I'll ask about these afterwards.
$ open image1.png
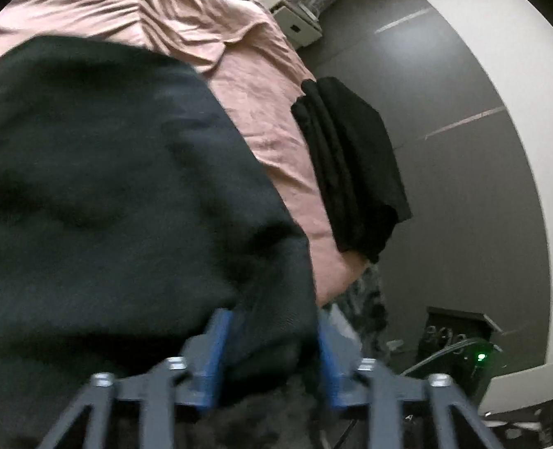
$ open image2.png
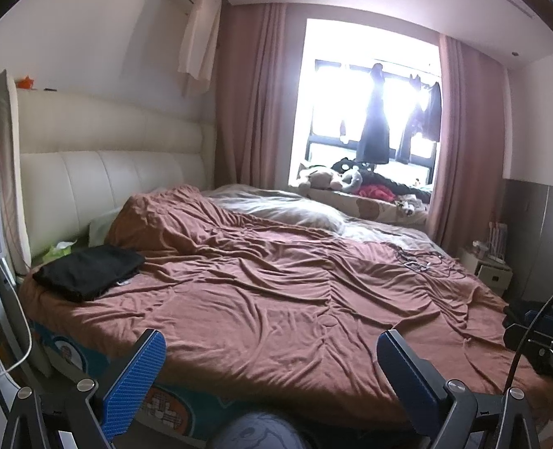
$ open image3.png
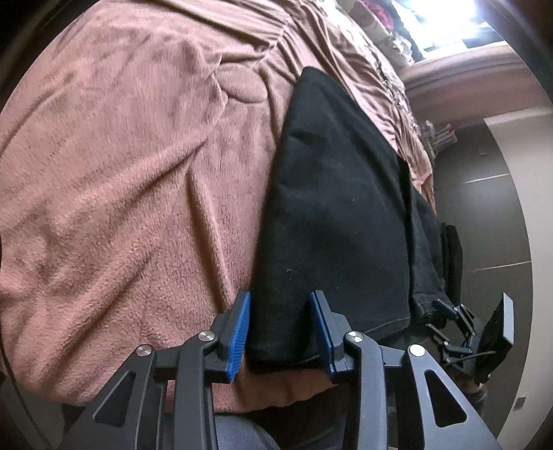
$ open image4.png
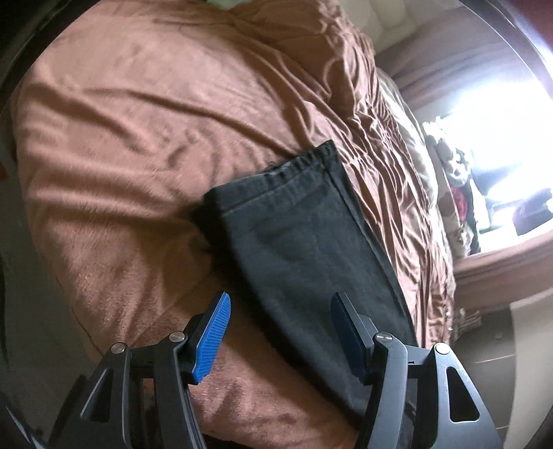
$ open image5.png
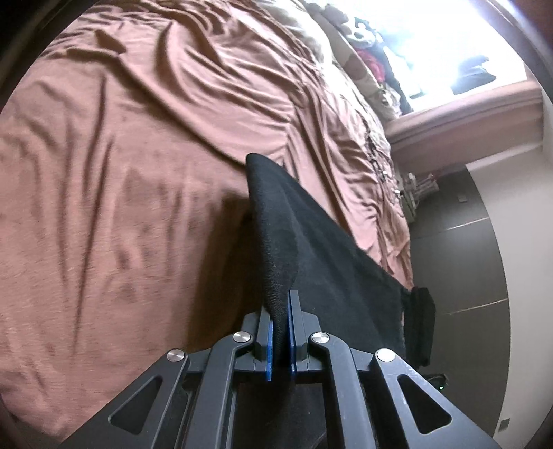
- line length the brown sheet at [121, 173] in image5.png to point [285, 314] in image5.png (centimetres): 16
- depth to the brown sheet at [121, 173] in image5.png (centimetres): 13
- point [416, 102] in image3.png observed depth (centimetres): 110
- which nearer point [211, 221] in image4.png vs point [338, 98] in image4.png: point [211, 221] in image4.png
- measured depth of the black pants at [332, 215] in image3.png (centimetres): 15
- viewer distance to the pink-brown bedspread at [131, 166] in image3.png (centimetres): 8
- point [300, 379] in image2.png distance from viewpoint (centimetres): 37
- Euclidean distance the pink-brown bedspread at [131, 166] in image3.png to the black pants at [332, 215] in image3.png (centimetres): 13
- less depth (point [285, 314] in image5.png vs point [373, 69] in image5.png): point [285, 314] in image5.png
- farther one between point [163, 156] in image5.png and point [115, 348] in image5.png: point [163, 156] in image5.png
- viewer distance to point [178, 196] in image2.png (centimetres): 114
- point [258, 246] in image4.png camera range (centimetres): 15
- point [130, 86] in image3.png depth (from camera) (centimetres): 8
